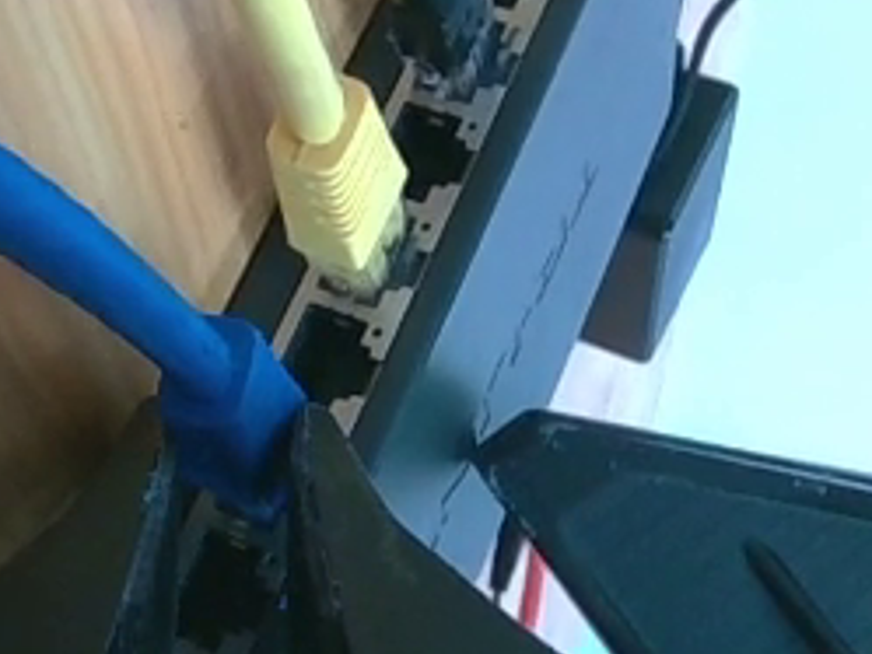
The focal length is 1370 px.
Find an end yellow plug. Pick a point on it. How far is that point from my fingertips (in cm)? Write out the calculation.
Where the fingertips would meet: pixel (230, 453), depth: about 14.9 cm
End yellow plug: pixel (344, 183), depth: about 14.4 cm
Forward = object depth - fingertip depth = 14.4 - 14.9 = -0.5 cm
Right of the fingertips: about 1.2 cm
Down from the fingertips: about -2.9 cm
Straight-line distance = sqrt(forward^2 + right^2 + down^2) = sqrt((-0.5)^2 + 1.2^2 + (-2.9)^2) = 3.2 cm
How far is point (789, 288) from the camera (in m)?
0.71
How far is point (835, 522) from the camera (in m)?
0.18
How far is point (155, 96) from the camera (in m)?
0.13
